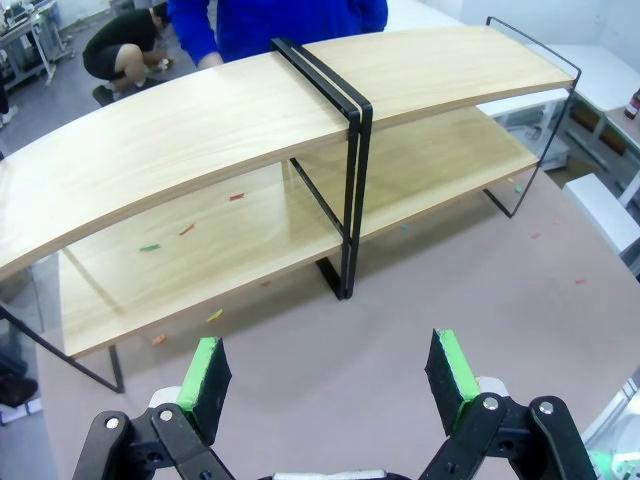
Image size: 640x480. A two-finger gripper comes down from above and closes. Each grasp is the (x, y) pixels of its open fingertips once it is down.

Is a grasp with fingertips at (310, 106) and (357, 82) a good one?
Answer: Yes

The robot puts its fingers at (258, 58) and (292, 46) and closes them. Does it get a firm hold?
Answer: No

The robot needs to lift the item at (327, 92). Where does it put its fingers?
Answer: [[292, 93], [347, 70]]

